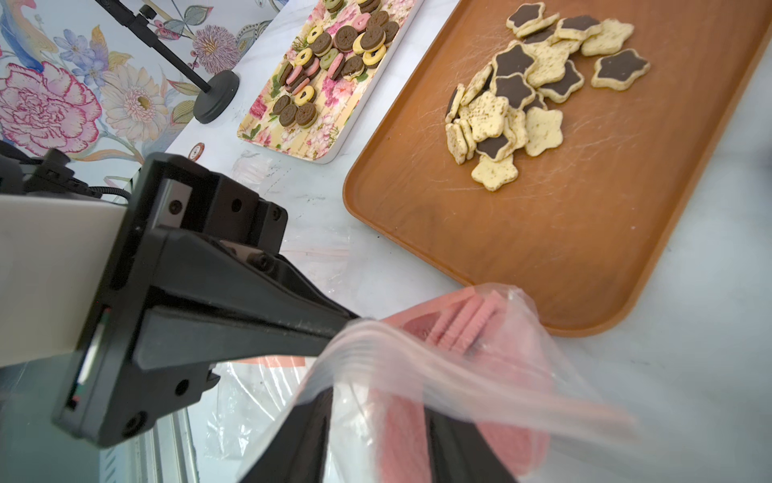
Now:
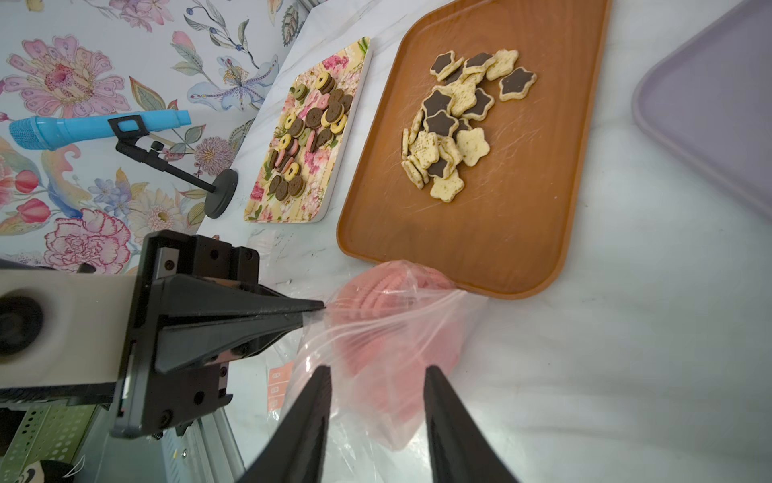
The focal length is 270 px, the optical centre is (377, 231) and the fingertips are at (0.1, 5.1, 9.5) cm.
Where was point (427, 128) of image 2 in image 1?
[495, 90]
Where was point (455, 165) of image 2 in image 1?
[515, 149]
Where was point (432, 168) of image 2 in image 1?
[484, 143]
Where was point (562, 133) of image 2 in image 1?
[666, 150]
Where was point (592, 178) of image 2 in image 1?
[687, 217]
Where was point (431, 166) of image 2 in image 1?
[485, 140]
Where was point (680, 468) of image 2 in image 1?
out of view
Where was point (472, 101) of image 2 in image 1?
[559, 73]
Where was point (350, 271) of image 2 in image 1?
[350, 234]
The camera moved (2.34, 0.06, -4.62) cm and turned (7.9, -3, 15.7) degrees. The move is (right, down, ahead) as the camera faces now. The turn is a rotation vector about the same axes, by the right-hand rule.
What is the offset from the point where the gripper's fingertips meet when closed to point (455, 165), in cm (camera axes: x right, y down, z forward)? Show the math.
In image 1: (515, 149)
Lens distortion: small
With the camera's turn undone = (515, 149) rotated by (-7.9, 3, -15.7) degrees = (505, 151)
Disparity in x = 505 - 455 = 50 px
Pixels from centre = 505 - 377 = 128 px
Depth = (focal length * move right - pixels from centre * move ahead) / disparity = (270 * 2.34 - 128 * (-4.62)) / 50 = (631.8 - (-591.36)) / 50 = 1223.16 / 50 = 24.5 cm
Right of the camera ~ 7.1 cm
Down from the camera ~ -5.5 cm
Offset = (right, down, depth) - fingertips = (7.1, -5.5, 24.5) - (0.1, 5.1, 9.5) = (7.0, -10.6, 15.0) cm
Would the fingertips close on that exact spot? no
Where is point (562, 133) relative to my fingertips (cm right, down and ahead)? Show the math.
In image 1: (666, 150)
Lens distortion: small
With the camera's turn undone = (666, 150) rotated by (-7.9, 3, -15.7) degrees = (653, 109)
Disparity in x = 653 - 562 = 91 px
Pixels from centre = 653 - 377 = 276 px
Depth = (focal length * move right - pixels from centre * move ahead) / disparity = (270 * 2.34 - 276 * (-4.62)) / 91 = (631.8 - (-1275.12)) / 91 = 1906.92 / 91 = 21.0 cm
Right of the camera ~ 14.5 cm
Down from the camera ~ -7.1 cm
Offset = (right, down, depth) - fingertips = (14.5, -7.1, 21.0) - (0.1, 5.1, 9.5) = (14.4, -12.2, 11.5) cm
Would the fingertips close on that exact spot? no
